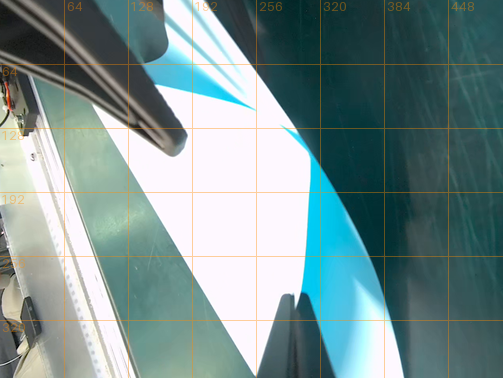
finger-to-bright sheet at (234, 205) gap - 6.8 cm
